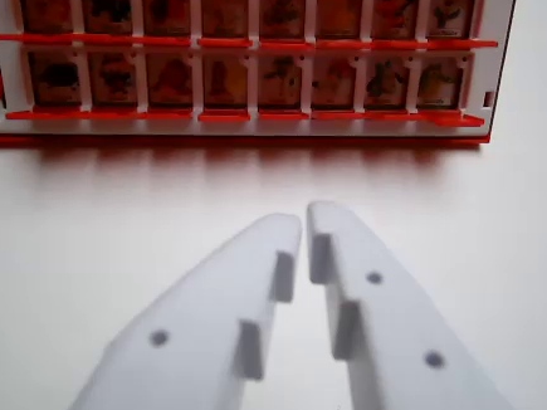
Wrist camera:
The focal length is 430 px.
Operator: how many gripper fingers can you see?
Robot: two fingers
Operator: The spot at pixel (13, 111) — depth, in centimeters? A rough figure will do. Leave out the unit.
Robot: 23
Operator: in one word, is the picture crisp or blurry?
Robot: blurry
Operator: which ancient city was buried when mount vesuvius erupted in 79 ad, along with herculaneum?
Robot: pompeii
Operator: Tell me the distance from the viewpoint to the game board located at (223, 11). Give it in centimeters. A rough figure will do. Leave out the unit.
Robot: 23
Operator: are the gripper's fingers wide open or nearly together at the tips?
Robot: the tips are nearly together, with just a thin gap between them.
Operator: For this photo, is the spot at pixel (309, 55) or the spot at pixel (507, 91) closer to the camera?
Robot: spot at pixel (309, 55)
